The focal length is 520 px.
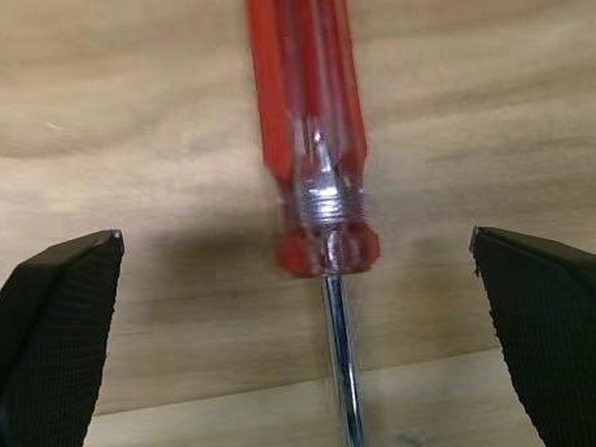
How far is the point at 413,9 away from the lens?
124 millimetres

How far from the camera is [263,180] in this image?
0.396ft

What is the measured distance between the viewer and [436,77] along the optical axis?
0.124 meters

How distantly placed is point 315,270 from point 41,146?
0.231 feet

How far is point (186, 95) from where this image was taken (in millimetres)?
120

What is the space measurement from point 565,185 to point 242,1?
88 millimetres

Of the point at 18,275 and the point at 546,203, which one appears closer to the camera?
the point at 18,275

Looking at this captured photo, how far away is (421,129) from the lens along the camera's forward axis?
4.86 inches

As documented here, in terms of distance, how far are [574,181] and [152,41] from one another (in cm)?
10.5

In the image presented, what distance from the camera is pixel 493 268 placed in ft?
0.319

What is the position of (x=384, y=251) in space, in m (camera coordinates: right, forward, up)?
(0.020, 0.122, -0.006)

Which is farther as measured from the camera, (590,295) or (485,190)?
(485,190)

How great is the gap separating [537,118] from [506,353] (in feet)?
0.198

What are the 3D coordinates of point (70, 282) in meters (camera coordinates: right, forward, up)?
(-0.033, 0.073, -0.009)

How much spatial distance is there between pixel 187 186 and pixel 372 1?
6.3 centimetres

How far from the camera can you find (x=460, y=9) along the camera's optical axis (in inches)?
4.92

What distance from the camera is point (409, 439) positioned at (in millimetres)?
121

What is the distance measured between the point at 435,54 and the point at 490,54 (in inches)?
0.52

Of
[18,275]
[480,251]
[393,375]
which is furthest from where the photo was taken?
[393,375]

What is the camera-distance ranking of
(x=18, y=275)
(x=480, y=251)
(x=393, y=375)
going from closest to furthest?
(x=18, y=275) < (x=480, y=251) < (x=393, y=375)

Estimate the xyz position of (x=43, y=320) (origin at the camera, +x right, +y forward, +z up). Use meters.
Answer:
(-0.033, 0.064, -0.013)

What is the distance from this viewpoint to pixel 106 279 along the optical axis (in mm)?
90
